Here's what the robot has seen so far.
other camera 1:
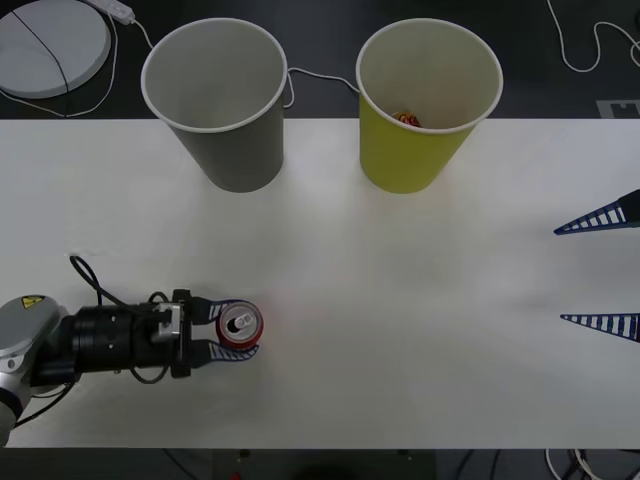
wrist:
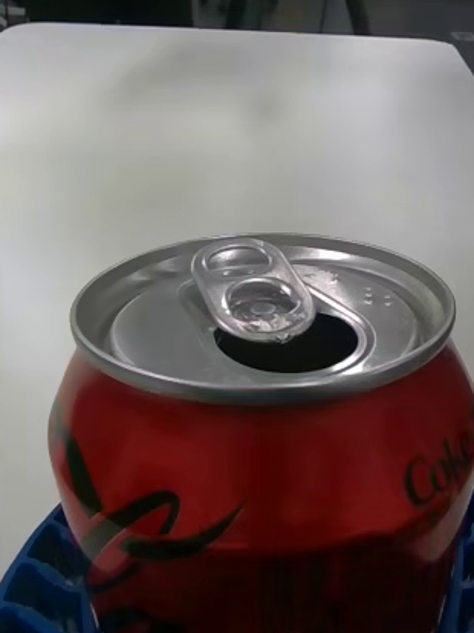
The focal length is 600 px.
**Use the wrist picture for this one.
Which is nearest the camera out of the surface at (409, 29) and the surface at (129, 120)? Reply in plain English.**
Comparing how far the surface at (409, 29) and the surface at (129, 120) are from the camera, the nearer is the surface at (129, 120).

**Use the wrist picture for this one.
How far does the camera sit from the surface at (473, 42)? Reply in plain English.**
From the lens, the surface at (473, 42) is about 359.8 centimeters away.

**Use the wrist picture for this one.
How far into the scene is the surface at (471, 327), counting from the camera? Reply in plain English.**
In camera coordinates, the surface at (471, 327) has a depth of 29.1 centimeters.

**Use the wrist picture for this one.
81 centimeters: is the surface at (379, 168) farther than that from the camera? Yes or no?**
no

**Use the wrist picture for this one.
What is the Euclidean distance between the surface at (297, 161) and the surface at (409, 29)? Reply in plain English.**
Straight-line distance, the surface at (297, 161) to the surface at (409, 29): 402.5 centimeters.

